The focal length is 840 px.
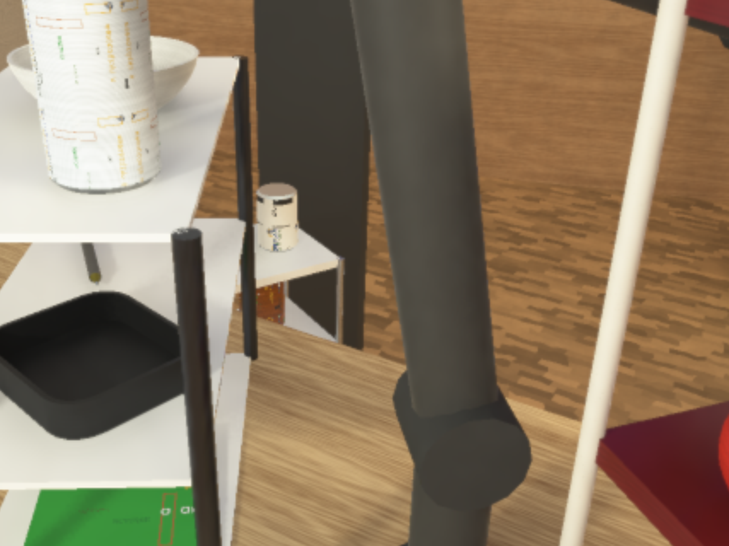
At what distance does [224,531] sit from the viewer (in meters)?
0.709

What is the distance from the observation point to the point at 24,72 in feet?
1.872

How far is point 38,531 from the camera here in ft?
2.250

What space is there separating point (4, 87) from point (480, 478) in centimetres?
48.7

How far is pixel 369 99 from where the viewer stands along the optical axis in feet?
1.464

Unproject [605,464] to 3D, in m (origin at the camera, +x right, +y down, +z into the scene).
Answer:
(0.127, 0.101, 0.443)

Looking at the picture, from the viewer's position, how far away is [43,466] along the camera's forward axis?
526mm

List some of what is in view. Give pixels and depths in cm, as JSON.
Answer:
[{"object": "tray", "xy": [86, 364], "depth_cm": 62.3}, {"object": "can", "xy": [93, 72], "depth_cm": 45.3}]

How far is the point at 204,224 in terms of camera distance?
0.863 metres

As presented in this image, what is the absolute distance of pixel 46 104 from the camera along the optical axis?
1.531 feet

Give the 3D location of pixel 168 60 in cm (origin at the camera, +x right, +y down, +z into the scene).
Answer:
(-15.6, -16.9, 66.7)

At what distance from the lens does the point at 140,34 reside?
0.465 metres

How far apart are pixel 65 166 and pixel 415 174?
200 millimetres
